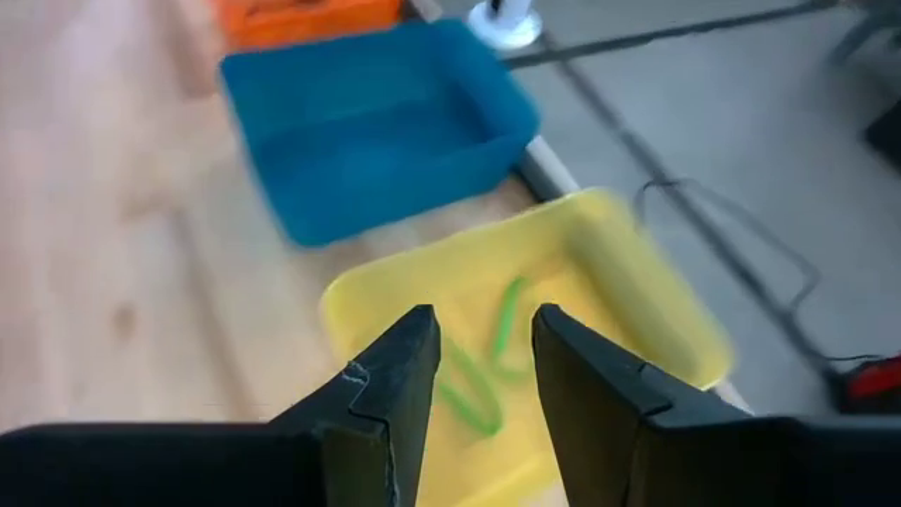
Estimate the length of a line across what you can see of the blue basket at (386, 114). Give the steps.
Actual size ≈ 13.3 cm
Edges: (361, 37), (417, 211)
Size in pixels = √((417 − 361)² + (211 − 37)²) = 183 px
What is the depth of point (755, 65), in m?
2.068
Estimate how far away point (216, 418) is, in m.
0.242
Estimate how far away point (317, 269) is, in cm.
29.5
